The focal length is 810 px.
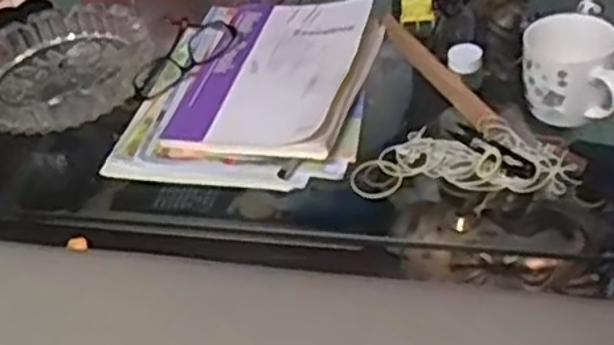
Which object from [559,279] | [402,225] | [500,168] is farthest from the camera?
[402,225]

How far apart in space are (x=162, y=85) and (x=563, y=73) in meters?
0.44

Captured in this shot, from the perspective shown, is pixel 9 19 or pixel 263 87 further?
pixel 9 19

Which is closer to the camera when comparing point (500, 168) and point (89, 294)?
point (500, 168)

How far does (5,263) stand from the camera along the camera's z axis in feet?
2.89

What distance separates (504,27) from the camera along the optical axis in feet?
4.25

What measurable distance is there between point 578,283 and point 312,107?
0.32 meters

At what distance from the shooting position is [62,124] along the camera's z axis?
847 millimetres

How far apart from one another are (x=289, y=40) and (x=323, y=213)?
29.3 cm

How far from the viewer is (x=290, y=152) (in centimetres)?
76.4

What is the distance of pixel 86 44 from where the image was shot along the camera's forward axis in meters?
0.99

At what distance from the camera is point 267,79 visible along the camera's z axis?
87.1 cm

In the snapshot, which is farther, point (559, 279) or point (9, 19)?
point (9, 19)

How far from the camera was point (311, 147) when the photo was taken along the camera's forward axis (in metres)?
0.76

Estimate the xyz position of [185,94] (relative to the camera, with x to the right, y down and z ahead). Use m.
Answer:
(-0.132, -0.085, 0.871)

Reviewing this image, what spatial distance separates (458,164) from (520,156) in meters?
0.06

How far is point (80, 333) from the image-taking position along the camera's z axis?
34.20 inches

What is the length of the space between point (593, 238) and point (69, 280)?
21.18 inches

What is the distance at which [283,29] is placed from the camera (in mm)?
936

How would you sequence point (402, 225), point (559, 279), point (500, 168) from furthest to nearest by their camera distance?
point (402, 225), point (559, 279), point (500, 168)

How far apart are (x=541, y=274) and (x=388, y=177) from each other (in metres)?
0.21

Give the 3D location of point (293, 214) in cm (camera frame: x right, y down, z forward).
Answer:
(-2.0, 5.8, 112.0)

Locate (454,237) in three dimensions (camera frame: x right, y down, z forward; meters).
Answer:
(0.163, 0.072, 0.906)
